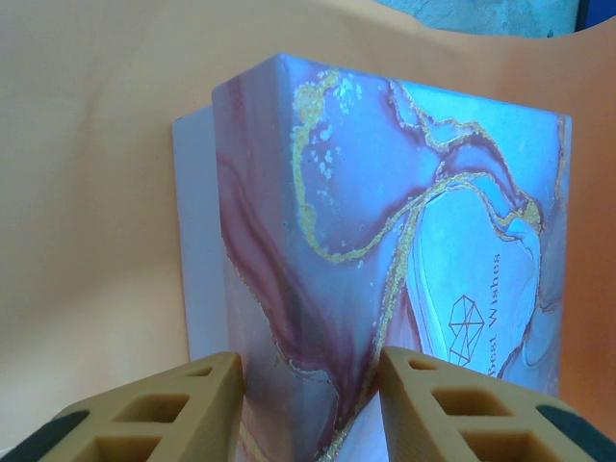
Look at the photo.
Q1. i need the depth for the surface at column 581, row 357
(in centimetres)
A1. 17

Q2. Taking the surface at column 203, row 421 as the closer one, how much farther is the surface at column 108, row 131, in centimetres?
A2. 5

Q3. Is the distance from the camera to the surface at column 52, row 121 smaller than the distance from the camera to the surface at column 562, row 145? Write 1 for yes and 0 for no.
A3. 1

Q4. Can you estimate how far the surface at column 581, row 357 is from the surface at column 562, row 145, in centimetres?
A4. 9

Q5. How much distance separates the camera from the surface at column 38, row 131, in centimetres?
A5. 10

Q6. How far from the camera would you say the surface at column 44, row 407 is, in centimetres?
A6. 11

